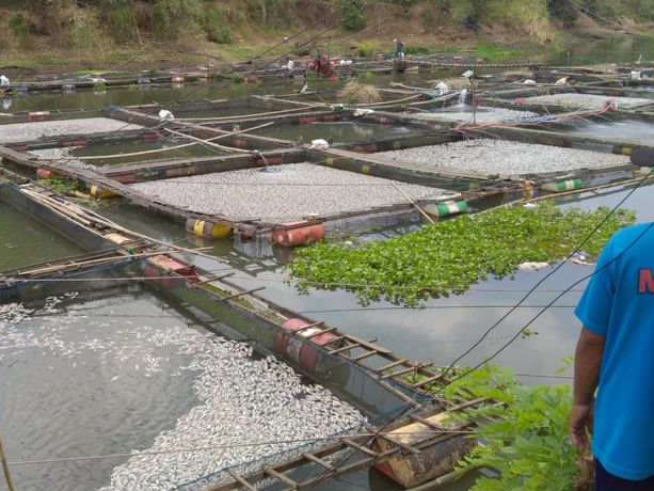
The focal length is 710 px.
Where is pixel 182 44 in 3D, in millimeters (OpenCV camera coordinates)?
(-5919, -8262, 29154)

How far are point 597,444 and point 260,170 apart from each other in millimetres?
9695

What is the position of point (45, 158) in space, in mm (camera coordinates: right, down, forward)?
(-4422, -1365, 11140)

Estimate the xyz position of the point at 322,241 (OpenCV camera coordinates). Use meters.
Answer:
(-0.05, -0.04, 7.73)

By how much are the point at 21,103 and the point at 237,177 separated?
10.9m

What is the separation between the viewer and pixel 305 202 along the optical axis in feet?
30.4

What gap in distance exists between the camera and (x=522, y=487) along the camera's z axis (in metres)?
2.04

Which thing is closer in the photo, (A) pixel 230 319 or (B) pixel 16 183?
(A) pixel 230 319

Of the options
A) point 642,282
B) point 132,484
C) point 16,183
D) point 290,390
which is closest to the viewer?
point 642,282

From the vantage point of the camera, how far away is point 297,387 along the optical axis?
492 centimetres

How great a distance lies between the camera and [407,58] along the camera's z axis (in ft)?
93.5

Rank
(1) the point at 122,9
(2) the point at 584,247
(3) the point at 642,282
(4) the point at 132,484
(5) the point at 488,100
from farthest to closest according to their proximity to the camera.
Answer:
(1) the point at 122,9 → (5) the point at 488,100 → (2) the point at 584,247 → (4) the point at 132,484 → (3) the point at 642,282

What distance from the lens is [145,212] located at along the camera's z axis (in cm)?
904

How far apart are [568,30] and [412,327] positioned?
43051 millimetres

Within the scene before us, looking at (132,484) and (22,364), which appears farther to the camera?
(22,364)

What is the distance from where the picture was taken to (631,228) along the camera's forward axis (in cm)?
180

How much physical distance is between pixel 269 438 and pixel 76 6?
26.1 metres

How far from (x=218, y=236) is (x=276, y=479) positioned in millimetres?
4398

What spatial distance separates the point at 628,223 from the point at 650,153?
262 inches

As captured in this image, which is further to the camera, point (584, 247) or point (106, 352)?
point (584, 247)

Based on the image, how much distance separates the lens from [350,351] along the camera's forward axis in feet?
17.0

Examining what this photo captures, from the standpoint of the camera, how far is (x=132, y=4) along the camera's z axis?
28.6 m

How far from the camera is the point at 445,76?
997 inches
